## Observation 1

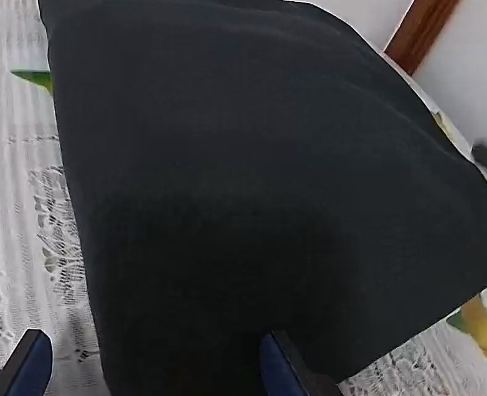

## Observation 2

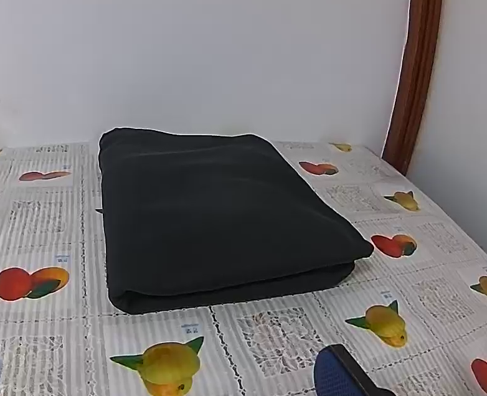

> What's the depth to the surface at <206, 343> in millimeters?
about 327 millimetres
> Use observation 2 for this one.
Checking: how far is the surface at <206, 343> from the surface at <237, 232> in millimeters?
about 117 millimetres
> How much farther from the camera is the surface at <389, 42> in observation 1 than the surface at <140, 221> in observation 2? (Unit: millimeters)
338 millimetres
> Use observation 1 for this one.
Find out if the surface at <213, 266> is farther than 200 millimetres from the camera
no
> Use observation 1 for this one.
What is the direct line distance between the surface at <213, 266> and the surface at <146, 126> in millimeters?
about 61 millimetres
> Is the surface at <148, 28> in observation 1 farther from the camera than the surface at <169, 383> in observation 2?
no
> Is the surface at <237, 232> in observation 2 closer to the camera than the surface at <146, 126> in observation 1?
no
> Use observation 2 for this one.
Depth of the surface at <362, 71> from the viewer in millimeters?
about 802 millimetres
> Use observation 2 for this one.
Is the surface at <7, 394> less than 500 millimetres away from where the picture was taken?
yes
